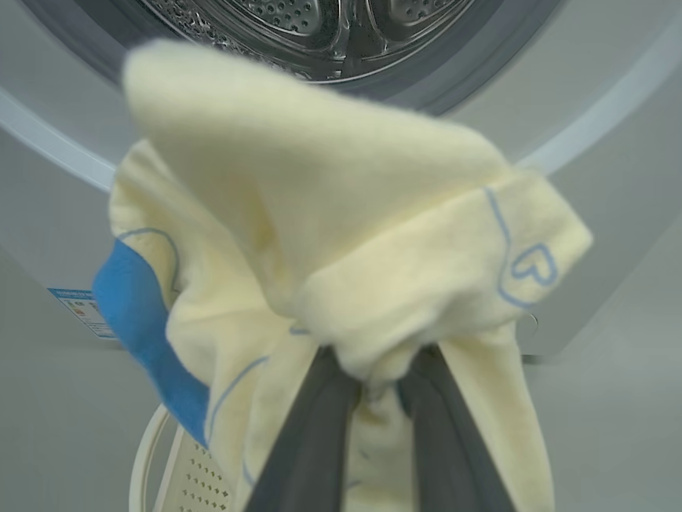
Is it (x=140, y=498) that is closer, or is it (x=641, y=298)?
(x=140, y=498)

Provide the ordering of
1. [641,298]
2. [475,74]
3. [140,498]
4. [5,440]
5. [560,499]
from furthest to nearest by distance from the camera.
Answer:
1. [641,298]
2. [5,440]
3. [560,499]
4. [140,498]
5. [475,74]

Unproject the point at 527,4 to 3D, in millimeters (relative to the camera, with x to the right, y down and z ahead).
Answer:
(97, -132, 189)

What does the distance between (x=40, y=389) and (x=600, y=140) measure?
63.2 centimetres

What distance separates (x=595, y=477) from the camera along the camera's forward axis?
1.272ft

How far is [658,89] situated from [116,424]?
579mm

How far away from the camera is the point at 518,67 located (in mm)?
216

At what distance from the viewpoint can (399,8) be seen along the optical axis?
1.653ft

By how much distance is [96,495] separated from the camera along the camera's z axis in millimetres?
411

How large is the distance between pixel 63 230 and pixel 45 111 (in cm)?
11.0

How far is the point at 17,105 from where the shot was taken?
264 millimetres

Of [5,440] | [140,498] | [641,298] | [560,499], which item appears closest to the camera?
[140,498]

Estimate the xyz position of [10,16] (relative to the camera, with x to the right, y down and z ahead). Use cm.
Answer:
(-18.7, -13.6, 22.2)

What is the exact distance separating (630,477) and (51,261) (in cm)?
62.5

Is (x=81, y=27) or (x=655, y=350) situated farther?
(x=655, y=350)

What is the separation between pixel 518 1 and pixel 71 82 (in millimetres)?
272

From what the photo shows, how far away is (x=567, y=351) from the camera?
481 millimetres

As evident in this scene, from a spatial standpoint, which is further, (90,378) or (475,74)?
(90,378)

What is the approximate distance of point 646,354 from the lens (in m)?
0.472

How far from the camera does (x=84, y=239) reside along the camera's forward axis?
0.349 m

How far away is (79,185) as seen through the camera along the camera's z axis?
0.982ft

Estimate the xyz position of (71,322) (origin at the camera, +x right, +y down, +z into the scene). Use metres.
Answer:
(-0.365, 0.090, 0.552)

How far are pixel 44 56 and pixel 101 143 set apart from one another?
0.063 meters
